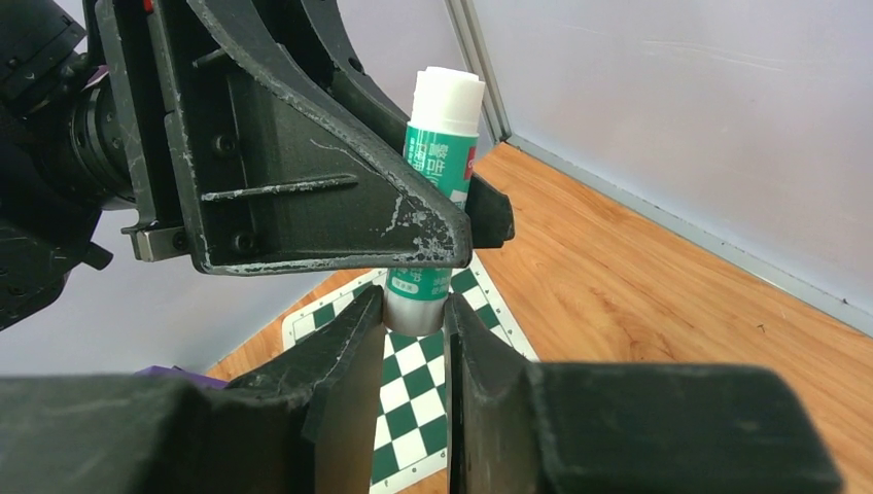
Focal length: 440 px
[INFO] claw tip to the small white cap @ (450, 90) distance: 0.070 m
